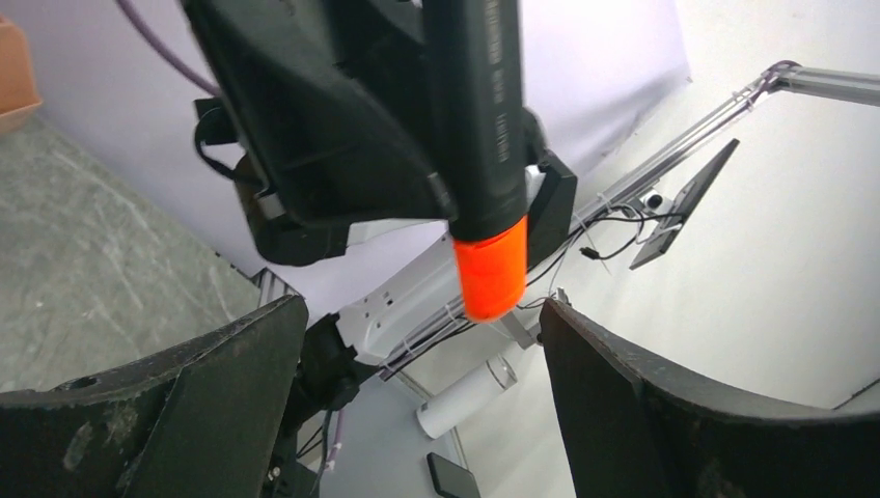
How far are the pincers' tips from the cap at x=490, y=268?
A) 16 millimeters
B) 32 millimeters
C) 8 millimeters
B
